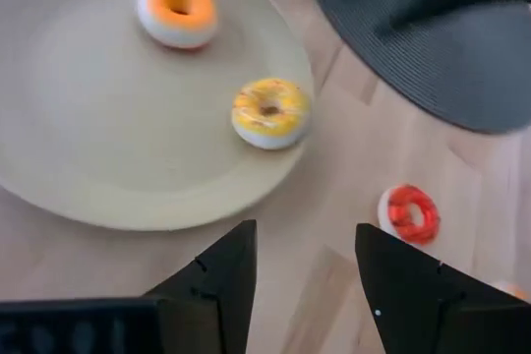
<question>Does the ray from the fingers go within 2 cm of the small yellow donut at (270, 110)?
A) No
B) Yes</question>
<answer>A</answer>
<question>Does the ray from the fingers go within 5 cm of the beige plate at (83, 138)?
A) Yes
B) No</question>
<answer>B</answer>
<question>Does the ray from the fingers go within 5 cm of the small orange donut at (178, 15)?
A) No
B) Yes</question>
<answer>A</answer>
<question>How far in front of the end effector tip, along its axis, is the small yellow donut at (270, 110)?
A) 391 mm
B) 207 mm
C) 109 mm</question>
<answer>C</answer>
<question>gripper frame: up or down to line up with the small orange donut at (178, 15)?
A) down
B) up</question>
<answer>B</answer>
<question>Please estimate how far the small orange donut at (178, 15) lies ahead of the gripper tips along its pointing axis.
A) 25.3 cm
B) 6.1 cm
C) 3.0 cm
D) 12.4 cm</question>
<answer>D</answer>
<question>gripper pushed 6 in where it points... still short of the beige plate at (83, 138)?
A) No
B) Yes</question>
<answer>A</answer>
